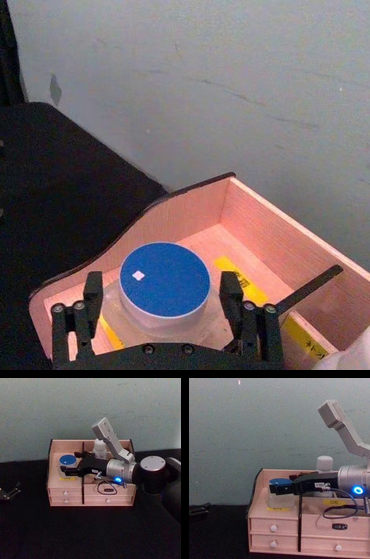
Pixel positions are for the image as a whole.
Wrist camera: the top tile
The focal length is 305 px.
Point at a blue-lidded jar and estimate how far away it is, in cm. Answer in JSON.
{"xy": [163, 289], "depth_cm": 14.7}
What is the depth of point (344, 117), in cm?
24.4
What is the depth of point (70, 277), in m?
0.226
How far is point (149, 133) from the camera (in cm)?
46.9
